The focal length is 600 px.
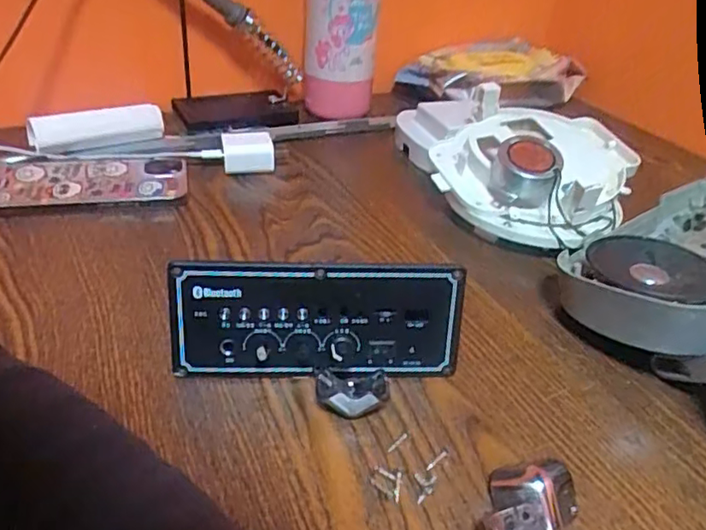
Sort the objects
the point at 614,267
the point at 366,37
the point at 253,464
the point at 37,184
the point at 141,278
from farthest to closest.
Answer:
the point at 366,37, the point at 37,184, the point at 141,278, the point at 614,267, the point at 253,464

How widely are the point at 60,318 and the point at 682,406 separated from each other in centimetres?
36.0

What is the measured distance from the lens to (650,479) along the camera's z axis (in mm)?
285

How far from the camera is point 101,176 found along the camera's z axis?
48.3 centimetres

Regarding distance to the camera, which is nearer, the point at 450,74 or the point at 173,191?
the point at 173,191

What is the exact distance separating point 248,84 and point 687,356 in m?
0.497

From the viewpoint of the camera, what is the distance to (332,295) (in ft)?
1.008

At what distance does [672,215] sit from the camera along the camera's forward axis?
0.462 metres

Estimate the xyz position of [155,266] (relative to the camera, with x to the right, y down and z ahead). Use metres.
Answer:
(-0.135, 0.001, 0.411)

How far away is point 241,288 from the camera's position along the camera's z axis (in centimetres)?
30.3

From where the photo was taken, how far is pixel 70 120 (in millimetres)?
506

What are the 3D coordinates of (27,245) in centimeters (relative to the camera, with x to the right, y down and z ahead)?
(-23.2, -1.4, 42.9)

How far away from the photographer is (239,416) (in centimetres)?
30.3

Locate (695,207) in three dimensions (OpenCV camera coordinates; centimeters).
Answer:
(26.9, -4.5, 47.3)

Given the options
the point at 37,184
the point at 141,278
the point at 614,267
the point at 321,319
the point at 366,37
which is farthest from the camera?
the point at 366,37

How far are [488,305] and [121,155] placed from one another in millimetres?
332

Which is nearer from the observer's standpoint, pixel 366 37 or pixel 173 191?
pixel 173 191

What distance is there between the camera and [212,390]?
12.56 inches

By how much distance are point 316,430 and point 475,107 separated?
0.314 metres

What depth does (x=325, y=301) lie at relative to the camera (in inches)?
12.10

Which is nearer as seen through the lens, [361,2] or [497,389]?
[497,389]

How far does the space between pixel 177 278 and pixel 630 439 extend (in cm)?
24.2

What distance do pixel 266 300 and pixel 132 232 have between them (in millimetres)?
188
